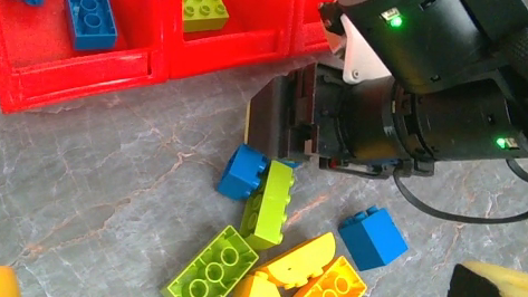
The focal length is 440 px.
Q: The green lego at 204,13 stays where it is. Does the blue lego at 373,240 need to be moved left or right to reach it? Return JSON.
A: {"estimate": "left"}
Q: The long lime green brick at 198,290 is the destination. Which way should the blue lego at 373,240 be pushed: left or right? Return JSON.
A: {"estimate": "left"}
Q: The green lego at 204,13 stays where it is. Does the long lime green brick at 198,290 need to move up or down in the image to get there? Return JSON.
A: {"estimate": "up"}
